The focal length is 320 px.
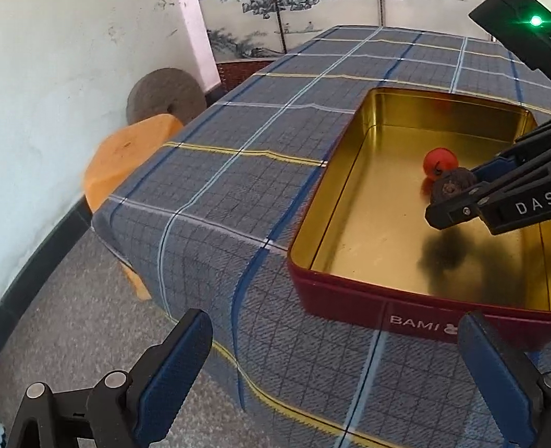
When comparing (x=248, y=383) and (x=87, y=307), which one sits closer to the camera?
(x=248, y=383)

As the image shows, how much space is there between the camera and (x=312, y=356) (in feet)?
0.634

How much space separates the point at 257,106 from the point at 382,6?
989mm

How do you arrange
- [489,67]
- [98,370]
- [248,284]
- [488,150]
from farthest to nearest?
[98,370]
[489,67]
[488,150]
[248,284]

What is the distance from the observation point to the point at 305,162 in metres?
0.319

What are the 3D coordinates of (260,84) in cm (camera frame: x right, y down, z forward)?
(-3.1, -22.8, 49.4)

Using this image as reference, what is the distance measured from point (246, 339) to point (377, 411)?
0.099 metres

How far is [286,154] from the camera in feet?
1.102

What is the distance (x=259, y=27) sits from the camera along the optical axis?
1369 millimetres

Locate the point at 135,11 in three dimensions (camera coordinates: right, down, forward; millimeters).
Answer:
(-757, -1034, 1241)

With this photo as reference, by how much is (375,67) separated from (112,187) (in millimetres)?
695

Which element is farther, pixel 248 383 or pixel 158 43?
pixel 158 43

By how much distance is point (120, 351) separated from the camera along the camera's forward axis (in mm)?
936

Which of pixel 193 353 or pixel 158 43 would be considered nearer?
pixel 193 353

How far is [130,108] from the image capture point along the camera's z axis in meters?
1.395

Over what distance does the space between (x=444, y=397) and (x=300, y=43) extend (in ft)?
4.962

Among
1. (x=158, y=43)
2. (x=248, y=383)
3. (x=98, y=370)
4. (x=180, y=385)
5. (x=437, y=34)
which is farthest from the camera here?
(x=158, y=43)

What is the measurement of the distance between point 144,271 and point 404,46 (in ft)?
1.941

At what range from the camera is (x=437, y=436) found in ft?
0.457

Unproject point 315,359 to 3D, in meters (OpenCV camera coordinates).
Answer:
(0.023, 0.087, 0.192)

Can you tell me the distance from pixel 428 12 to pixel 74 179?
1.657 metres

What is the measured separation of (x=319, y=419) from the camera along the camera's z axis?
0.172m

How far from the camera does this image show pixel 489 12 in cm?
8.9
